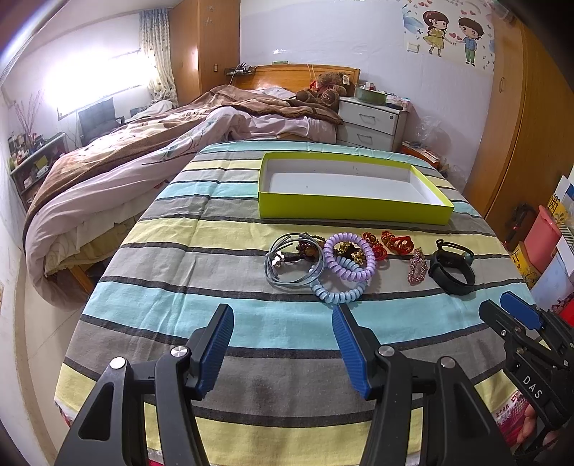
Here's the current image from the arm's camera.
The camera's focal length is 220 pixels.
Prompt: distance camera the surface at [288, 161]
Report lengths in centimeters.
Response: 35.4 cm

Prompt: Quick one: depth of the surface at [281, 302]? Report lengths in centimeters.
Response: 18.0 cm

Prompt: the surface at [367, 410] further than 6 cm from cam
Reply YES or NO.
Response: YES

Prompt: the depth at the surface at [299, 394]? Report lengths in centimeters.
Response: 12.4 cm

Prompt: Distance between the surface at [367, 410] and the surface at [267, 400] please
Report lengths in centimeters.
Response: 6.9 cm

